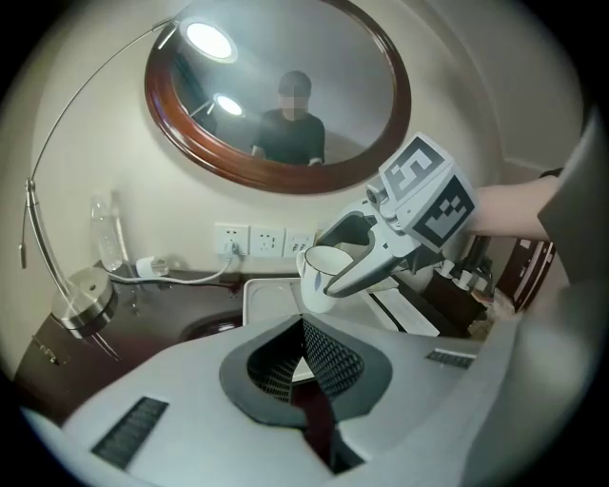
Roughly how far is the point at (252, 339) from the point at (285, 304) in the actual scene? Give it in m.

0.246 m

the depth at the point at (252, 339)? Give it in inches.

2.8 in

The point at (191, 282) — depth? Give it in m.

0.303 m

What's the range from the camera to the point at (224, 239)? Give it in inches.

13.9 in

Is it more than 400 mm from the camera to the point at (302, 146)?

No

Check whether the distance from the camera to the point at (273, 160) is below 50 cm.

Yes

